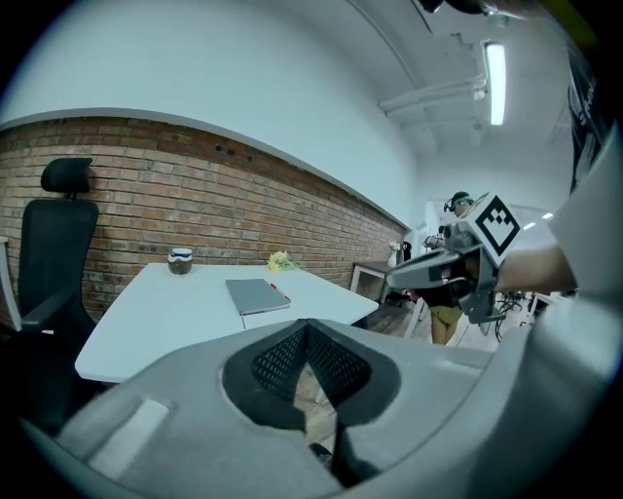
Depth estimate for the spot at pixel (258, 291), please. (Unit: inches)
Close to 18.1 in.
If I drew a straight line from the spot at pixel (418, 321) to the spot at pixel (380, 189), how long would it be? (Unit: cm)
~193.7 cm
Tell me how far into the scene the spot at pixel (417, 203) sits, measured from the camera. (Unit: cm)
Around 252.5 cm.
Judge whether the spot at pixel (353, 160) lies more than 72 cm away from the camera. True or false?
true
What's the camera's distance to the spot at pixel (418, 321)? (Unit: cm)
Roughly 173.8 cm from the viewpoint.
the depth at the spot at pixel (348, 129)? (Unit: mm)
Around 1071 mm.
